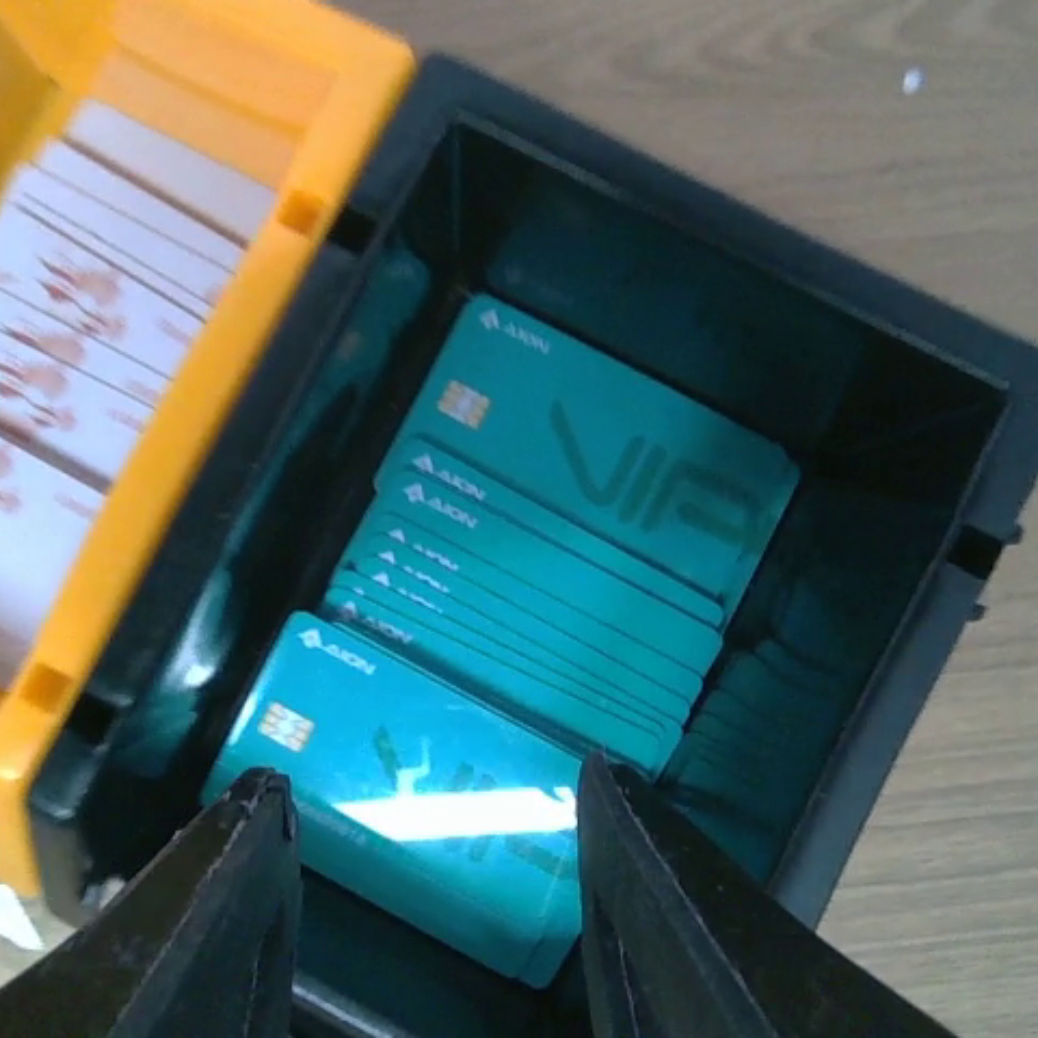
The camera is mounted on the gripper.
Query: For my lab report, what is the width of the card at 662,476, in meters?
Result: 0.04 m.
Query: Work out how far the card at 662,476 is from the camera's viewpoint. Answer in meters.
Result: 0.20 m.
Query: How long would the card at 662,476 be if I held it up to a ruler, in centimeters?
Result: 9 cm.
